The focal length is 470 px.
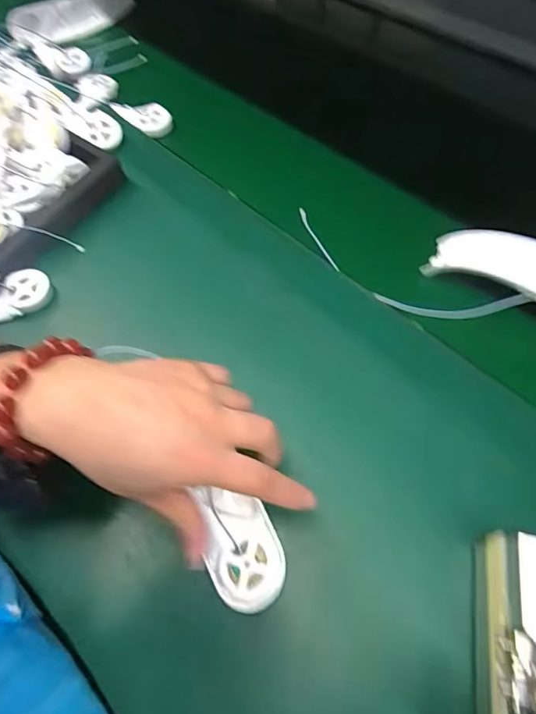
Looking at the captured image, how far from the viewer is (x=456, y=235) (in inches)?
17.58

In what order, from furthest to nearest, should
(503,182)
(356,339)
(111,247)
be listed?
(503,182) > (111,247) > (356,339)

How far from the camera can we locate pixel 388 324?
0.433 meters

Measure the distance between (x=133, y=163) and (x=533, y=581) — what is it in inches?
20.80

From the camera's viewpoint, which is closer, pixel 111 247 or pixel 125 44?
pixel 111 247

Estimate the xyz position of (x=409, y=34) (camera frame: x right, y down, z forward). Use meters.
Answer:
(0.214, -0.495, 0.674)

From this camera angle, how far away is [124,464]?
270 millimetres

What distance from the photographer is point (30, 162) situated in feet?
1.613

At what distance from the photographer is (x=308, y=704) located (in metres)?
0.334

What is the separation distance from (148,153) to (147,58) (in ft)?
0.645

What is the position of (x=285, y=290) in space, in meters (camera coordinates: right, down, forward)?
(0.015, -0.068, 0.458)

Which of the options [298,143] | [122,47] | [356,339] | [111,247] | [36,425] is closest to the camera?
[36,425]

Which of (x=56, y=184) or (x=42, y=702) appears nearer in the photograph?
(x=42, y=702)

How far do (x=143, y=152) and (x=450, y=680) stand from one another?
1.858ft

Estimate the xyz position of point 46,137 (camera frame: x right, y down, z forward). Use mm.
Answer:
(-256, -253, 502)

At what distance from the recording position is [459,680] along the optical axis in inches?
13.02

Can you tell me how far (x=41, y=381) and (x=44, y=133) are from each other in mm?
379

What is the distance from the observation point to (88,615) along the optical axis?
0.359m

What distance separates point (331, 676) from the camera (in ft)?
1.115

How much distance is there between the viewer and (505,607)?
0.969 feet

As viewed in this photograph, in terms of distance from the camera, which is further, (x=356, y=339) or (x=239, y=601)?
(x=356, y=339)

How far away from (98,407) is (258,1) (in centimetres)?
151.1

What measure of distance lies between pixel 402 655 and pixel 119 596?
0.197m
